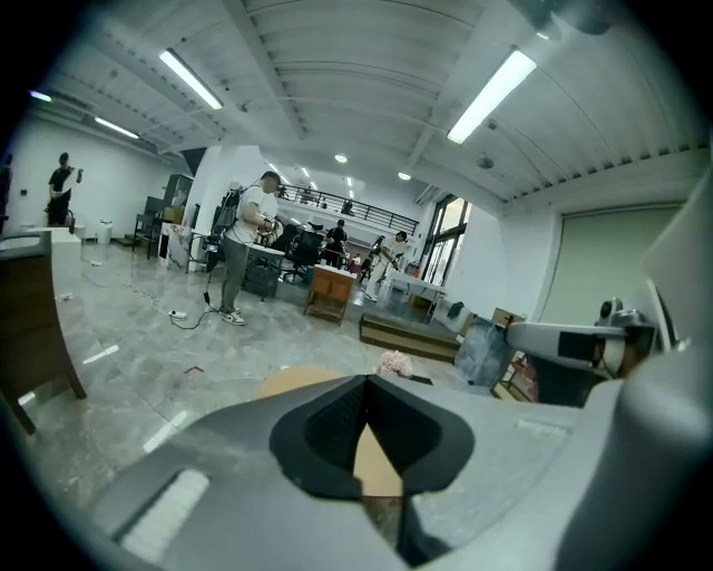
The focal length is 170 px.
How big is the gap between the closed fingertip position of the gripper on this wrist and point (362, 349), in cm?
188.5

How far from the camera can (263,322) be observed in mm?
1731

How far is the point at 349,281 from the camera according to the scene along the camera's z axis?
7.282ft

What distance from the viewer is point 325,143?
2.138m

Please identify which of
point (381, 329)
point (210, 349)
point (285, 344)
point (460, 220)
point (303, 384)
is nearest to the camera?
point (303, 384)

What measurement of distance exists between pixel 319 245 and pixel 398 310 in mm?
1956

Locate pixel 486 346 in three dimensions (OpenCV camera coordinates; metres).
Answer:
(1.405, 0.626, 1.579)

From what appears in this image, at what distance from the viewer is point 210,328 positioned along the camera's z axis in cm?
123.2

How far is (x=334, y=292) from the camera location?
223.4cm

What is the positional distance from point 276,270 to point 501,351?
328.1 cm

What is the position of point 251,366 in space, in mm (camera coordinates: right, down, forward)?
(-812, 565, 1060)

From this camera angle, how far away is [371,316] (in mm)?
2584

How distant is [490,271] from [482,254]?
460 millimetres

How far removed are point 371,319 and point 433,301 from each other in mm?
1800

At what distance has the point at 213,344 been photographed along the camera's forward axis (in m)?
1.080

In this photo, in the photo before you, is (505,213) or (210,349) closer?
(210,349)

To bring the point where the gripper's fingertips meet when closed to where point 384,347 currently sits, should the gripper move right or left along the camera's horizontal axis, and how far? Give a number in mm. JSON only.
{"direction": "right", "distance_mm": 298}

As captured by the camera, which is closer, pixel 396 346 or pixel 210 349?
pixel 210 349

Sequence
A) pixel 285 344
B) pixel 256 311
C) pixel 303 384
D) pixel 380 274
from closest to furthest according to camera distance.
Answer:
pixel 303 384, pixel 285 344, pixel 256 311, pixel 380 274

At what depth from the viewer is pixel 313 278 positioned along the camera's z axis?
2171mm

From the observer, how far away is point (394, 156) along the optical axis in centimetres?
212.3

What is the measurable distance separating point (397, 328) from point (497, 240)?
2.312 meters

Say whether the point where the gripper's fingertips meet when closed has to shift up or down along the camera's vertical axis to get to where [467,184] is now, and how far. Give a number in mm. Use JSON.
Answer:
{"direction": "up", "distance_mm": 1745}

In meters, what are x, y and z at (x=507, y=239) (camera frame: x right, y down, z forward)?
(2.362, -0.825, 2.143)

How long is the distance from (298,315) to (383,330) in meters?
1.226

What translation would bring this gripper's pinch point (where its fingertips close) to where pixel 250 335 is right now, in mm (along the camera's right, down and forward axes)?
(-1065, 375, 1305)

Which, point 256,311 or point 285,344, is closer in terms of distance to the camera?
point 285,344
